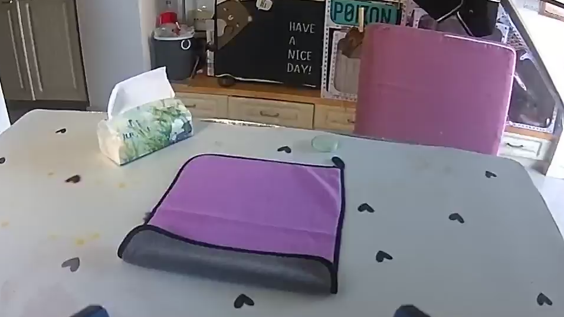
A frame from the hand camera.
The tissue box at (145,128) is roughly 3.7 inches across.
From the viewpoint of this photo, the tissue box at (145,128) is 31.9 inches away.
The true length of the tissue box at (145,128), not its pixel size, is 7.5 inches.
